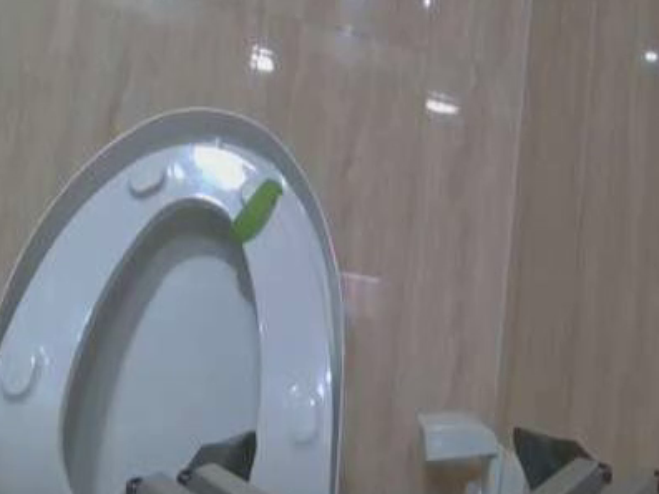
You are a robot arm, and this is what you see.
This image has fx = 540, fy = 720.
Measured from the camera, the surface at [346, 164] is 92.1 cm away.
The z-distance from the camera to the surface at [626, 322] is 57.4 cm.
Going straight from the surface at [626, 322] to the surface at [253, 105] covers 63.9 cm.
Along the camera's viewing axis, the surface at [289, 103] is 94.0 cm out.
